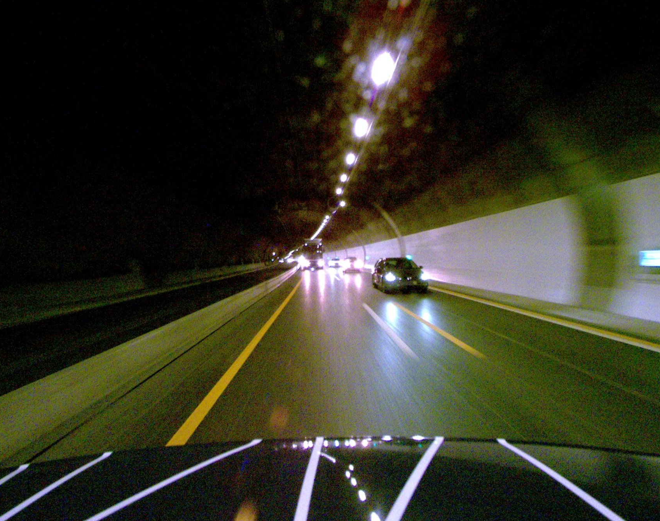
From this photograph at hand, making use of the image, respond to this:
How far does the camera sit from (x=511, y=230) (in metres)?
12.9

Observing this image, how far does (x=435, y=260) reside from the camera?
2144cm

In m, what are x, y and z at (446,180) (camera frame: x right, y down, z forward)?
(5.00, -3.45, 15.47)

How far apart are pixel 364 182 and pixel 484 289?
12.8 m

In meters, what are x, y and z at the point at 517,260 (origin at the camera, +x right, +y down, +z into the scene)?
(6.61, 0.01, 12.69)

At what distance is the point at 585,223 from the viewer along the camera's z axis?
30.8ft

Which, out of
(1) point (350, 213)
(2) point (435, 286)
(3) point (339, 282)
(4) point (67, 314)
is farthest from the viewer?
(1) point (350, 213)

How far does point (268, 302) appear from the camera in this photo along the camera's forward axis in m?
13.4

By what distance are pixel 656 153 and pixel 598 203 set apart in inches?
78.7

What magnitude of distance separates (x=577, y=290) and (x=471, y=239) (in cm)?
692

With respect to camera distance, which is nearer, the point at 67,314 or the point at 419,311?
the point at 419,311

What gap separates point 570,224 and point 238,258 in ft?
128

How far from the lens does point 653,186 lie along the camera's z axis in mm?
7290

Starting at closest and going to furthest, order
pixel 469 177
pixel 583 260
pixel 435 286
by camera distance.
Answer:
pixel 583 260 < pixel 469 177 < pixel 435 286

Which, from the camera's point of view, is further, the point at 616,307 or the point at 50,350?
the point at 616,307

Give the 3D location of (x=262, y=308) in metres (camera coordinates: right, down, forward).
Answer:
(-2.30, 1.62, 11.86)

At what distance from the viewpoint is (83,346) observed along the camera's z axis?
711cm

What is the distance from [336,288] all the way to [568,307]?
10.7 metres

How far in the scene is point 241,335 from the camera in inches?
306

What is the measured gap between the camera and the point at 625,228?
8.14m

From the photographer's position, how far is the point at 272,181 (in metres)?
28.9

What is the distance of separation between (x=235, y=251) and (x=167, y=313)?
1272 inches
